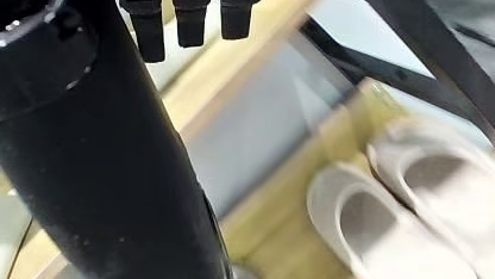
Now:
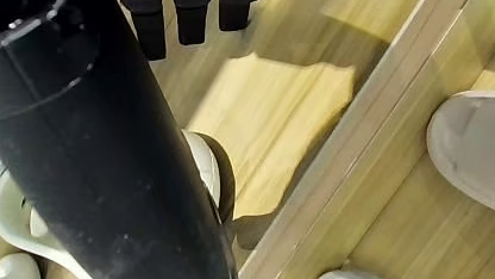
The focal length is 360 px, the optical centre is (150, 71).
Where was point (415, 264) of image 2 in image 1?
[278, 266]
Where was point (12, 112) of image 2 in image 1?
on the gripper
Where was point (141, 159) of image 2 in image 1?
on the gripper
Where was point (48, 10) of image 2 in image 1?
on the gripper
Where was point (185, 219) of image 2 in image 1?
on the gripper
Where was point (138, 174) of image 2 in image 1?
on the gripper
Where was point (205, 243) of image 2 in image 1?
on the gripper
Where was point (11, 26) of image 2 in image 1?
on the gripper
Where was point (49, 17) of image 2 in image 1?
on the gripper
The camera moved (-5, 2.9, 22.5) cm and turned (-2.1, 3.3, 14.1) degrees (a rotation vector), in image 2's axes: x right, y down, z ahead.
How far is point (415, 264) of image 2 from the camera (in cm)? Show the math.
Same point in image 1: (278, 266)
Lens distortion: small
With the camera's turn undone = (278, 266) rotated by (2.1, -3.3, -14.1) degrees = (293, 213)
Disparity in x = 293 - 415 = -122 px
Pixels from centre = 293 - 150 = 143 px
Depth = (focal length * move right - pixels from centre * move ahead) / disparity = (360 * (-5) - 143 * 22.5) / (-122) = (-1800 - 3217.5) / (-122) = -5017.5 / (-122) = 41.1 cm
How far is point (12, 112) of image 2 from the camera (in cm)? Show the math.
Same point in image 1: it moves with the camera, so can't triangulate
Estimated depth ~ 5.7 cm
